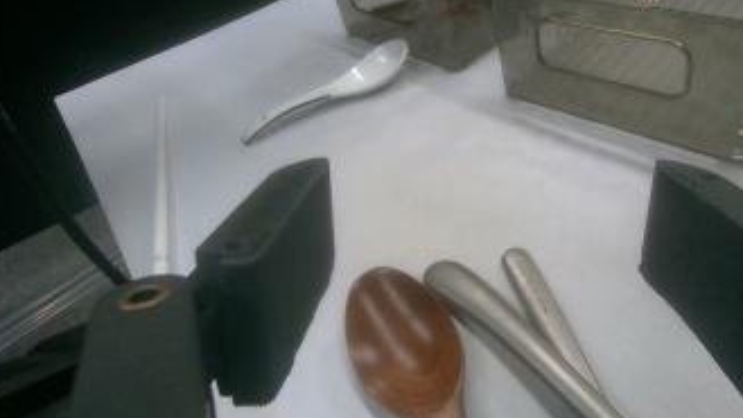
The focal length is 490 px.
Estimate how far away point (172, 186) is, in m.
0.32
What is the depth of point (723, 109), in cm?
22.8
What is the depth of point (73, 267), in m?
1.26
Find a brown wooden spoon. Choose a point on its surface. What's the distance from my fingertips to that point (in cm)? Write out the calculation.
Where the fingertips would meet: pixel (483, 184), depth ≈ 11.2 cm
Brown wooden spoon: pixel (405, 344), depth ≈ 18.2 cm
Ahead = object depth - fingertip depth = 18.2 - 11.2 = 7.0 cm
Right of the fingertips ≈ -2.3 cm
Down from the fingertips ≈ 6.3 cm
Distance = sqrt(ahead^2 + right^2 + down^2) = sqrt(7.0^2 + (-2.3)^2 + 6.3^2) = 9.7 cm
